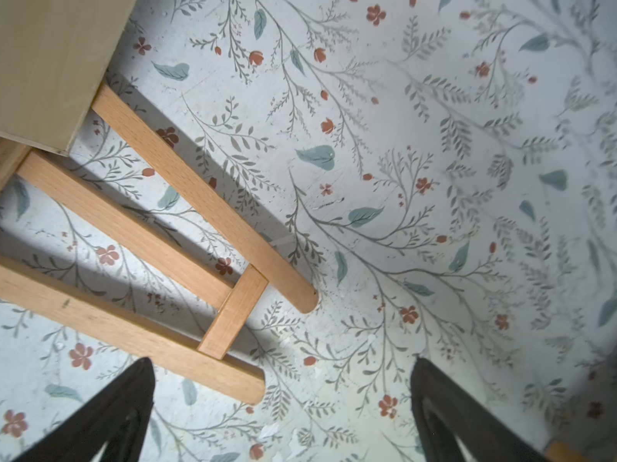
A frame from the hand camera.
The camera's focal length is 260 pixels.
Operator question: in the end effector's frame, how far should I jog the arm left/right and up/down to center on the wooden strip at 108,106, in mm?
To center the wooden strip at 108,106 on the tool axis, the gripper moves 119 millimeters left and 77 millimeters up.
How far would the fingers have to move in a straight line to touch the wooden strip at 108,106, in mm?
The gap is 188 millimeters.
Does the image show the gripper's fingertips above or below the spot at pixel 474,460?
In the image, the gripper's fingertips are above the spot at pixel 474,460.
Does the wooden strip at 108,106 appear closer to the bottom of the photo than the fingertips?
No.
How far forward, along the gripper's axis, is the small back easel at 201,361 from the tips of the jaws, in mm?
Approx. 57 millimeters.
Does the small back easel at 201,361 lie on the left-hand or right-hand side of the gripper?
Left!
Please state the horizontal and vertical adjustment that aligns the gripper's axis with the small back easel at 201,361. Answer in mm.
It's 59 millimeters left and 68 millimeters down in the gripper's frame.
